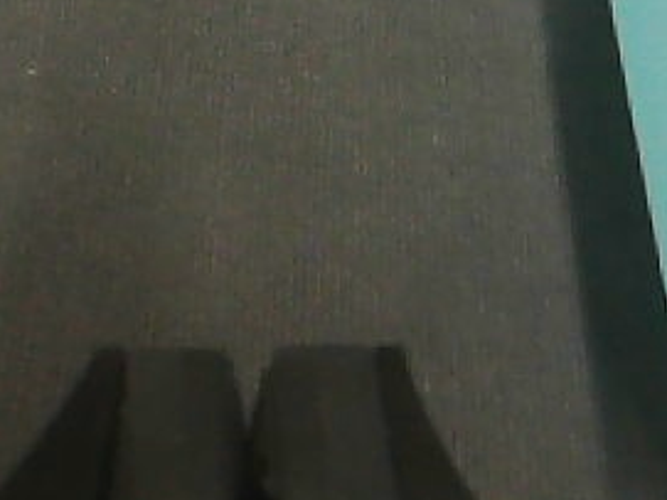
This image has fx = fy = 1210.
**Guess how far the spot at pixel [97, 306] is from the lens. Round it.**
Around 31 cm

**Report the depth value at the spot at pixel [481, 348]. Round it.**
Around 32 cm

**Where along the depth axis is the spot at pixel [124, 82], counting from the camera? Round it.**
Around 34 cm

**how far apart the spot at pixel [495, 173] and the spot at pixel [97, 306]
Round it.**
Around 11 cm

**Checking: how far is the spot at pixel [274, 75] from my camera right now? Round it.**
Around 34 cm

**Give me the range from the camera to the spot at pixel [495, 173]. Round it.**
Around 34 cm

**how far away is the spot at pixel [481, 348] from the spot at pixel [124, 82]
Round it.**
Around 12 cm

